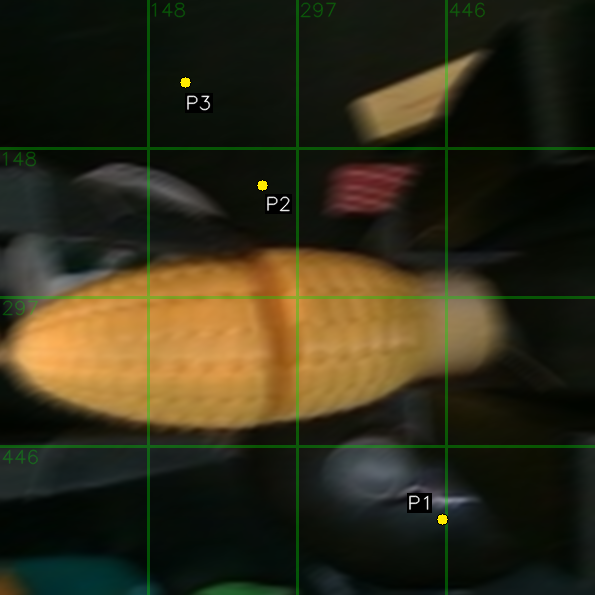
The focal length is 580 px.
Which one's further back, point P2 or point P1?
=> point P2
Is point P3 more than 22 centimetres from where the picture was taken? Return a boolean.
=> true
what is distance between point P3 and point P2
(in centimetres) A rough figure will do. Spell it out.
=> nine centimetres
